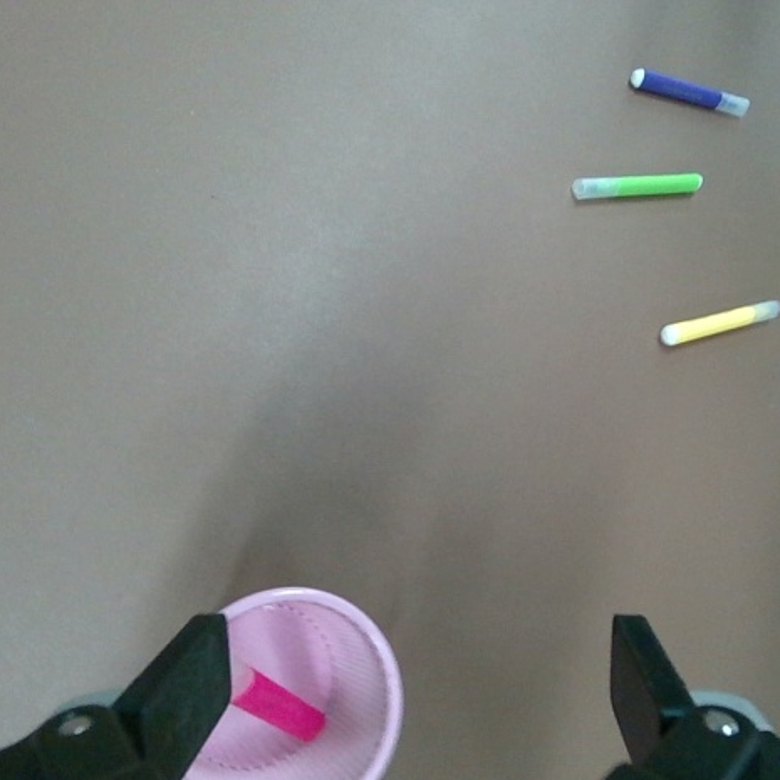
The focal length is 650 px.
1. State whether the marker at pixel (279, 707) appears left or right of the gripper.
Left.
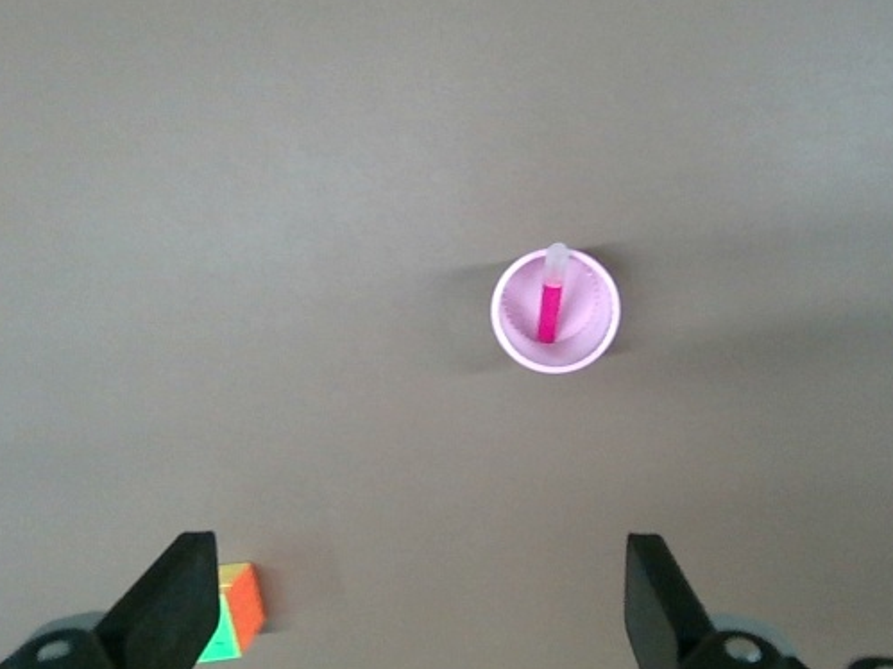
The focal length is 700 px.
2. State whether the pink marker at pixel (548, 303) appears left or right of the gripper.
Right.
